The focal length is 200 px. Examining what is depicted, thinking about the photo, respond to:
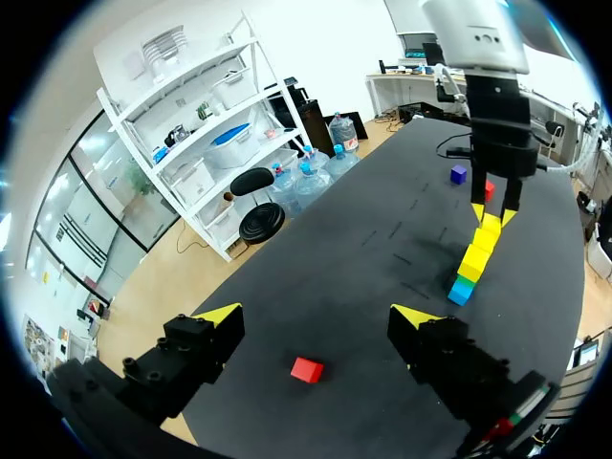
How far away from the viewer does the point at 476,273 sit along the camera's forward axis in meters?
0.176

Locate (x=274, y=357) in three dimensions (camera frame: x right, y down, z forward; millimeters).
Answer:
(-64, 197, 274)

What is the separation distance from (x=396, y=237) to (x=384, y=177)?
19.1 cm

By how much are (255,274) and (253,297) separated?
53mm

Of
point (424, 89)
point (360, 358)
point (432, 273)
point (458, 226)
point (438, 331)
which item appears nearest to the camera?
point (438, 331)

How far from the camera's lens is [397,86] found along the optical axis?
2.416 meters

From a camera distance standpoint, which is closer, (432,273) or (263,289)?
(432,273)

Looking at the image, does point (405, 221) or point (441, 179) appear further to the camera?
point (441, 179)

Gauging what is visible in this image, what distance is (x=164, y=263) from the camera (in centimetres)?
203.1

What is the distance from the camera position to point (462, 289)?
8.29 inches

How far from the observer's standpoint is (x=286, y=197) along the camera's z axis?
1.411 meters

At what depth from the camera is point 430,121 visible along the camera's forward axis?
0.610 m

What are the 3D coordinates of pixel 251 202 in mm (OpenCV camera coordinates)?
(-479, -238, 1461)

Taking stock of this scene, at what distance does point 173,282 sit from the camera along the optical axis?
1.729m

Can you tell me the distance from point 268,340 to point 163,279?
92.06 inches

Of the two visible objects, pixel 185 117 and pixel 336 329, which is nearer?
pixel 336 329

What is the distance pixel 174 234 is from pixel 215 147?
187.6 centimetres

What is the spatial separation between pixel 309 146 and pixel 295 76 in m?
1.075

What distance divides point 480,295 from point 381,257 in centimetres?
18.7

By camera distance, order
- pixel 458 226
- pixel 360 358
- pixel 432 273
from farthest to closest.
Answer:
pixel 458 226
pixel 432 273
pixel 360 358

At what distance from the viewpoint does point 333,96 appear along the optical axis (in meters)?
2.045

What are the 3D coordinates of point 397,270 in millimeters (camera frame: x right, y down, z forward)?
(134, 59, 306)

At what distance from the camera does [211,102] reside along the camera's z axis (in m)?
1.073
